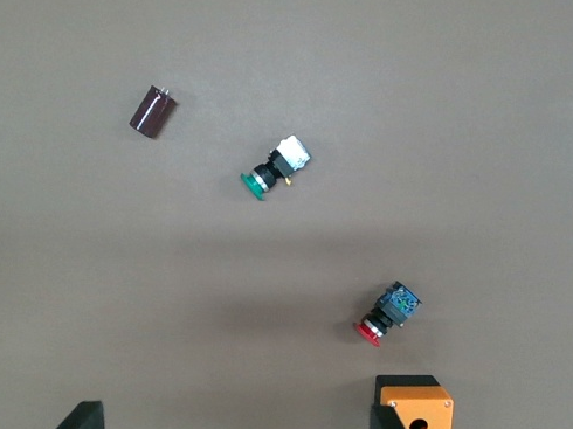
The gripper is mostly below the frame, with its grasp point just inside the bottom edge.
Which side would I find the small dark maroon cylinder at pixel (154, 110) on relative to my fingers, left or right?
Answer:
left
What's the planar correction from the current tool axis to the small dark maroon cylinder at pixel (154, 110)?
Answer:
left: 0.113 m; up: 0.173 m
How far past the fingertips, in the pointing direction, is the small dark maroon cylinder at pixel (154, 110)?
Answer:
0.356 m
